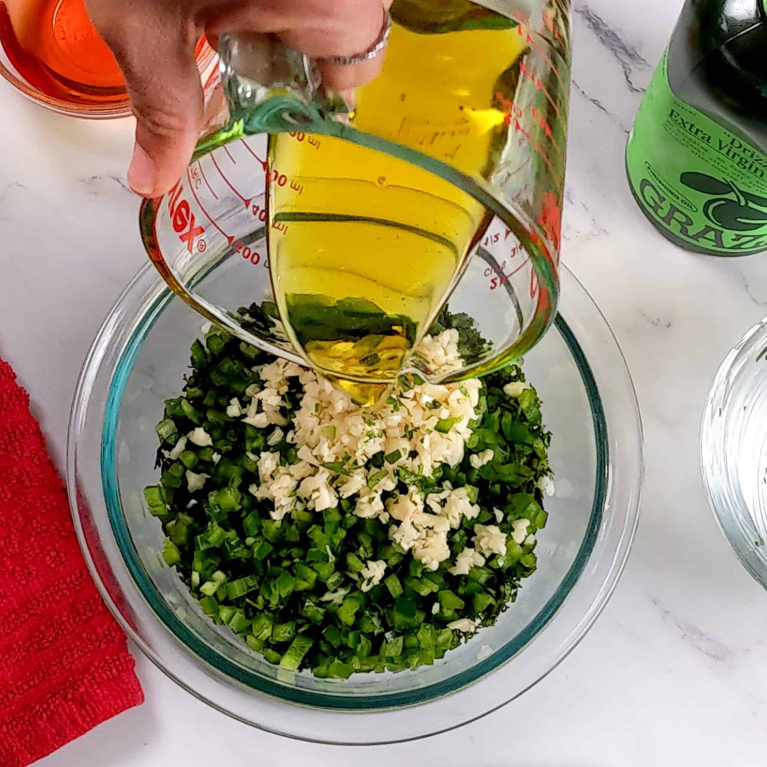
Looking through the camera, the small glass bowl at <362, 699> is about 18.0 in away.
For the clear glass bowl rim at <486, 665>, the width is 7.9 in.
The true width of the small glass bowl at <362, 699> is 7.8 in.
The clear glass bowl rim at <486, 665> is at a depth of 18.1 in.
